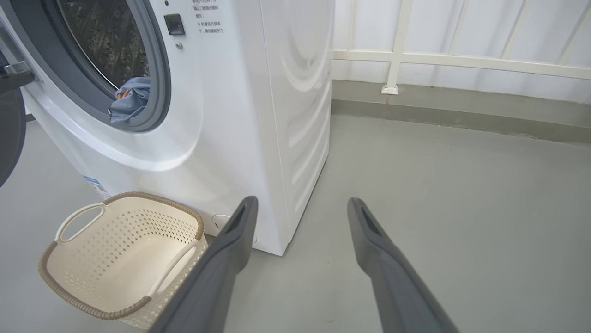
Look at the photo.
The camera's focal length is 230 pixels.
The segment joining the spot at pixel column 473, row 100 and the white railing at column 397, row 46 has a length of 14.9 inches.
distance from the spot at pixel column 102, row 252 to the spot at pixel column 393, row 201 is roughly 27.9 inches
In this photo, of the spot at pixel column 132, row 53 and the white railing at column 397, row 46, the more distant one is the white railing at column 397, row 46.
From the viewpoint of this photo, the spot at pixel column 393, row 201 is 23.1 inches away.
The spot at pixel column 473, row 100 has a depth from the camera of 34.5 inches.
